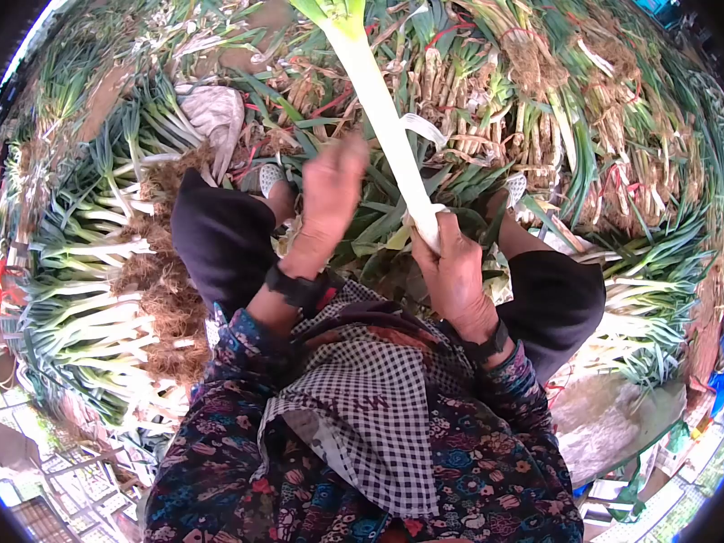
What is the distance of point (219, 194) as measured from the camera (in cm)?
38.2

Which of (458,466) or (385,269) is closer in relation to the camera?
(458,466)

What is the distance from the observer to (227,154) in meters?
0.786

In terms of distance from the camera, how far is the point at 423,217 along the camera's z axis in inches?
10.58

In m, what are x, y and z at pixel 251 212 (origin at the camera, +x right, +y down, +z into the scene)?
(-0.179, -0.095, 0.416)

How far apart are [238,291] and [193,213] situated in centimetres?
14.0

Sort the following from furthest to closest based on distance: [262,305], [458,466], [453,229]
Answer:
1. [262,305]
2. [453,229]
3. [458,466]

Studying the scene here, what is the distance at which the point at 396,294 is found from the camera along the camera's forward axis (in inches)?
24.06

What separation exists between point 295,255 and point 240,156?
72.9cm

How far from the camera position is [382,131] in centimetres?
22.1

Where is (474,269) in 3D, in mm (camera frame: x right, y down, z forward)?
(119, -2, 278)

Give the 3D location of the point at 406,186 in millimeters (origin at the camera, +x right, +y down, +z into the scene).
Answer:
(43, -81, 253)

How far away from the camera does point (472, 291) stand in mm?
289

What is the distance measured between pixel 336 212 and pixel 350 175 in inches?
1.76

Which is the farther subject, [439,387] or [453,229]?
[439,387]

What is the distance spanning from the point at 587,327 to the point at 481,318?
0.274 meters

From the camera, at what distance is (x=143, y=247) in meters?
0.513

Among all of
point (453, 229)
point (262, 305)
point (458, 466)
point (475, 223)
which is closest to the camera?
point (458, 466)

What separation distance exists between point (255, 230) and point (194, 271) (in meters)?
0.120

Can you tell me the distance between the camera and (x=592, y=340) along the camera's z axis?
2.113ft

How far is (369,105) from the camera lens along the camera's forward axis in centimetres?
20.7

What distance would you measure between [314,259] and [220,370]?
0.590 feet
